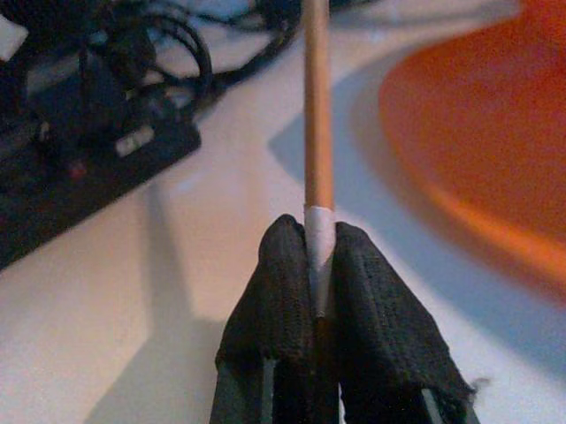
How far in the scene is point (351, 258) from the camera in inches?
2.88

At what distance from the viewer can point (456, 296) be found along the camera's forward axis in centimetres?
11.3

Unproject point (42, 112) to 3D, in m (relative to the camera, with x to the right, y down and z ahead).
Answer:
(-0.122, -0.052, 0.180)

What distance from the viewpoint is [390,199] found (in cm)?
14.8

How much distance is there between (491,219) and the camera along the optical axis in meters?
0.113

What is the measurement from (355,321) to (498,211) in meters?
0.080

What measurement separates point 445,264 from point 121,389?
4.81 inches

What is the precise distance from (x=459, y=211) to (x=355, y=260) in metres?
0.066

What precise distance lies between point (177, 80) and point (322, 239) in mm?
251

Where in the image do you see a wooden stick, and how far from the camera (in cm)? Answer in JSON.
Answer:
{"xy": [317, 114], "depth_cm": 9.8}

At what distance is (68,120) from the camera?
18.8 centimetres

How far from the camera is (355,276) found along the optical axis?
69mm

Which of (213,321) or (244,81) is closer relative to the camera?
(213,321)

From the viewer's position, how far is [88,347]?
144mm

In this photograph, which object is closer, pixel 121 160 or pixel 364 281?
pixel 364 281

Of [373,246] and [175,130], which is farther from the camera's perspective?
[175,130]

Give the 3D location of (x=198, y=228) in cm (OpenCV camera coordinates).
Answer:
(-4.2, 0.7, 17.6)

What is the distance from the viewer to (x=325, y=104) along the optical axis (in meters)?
0.100
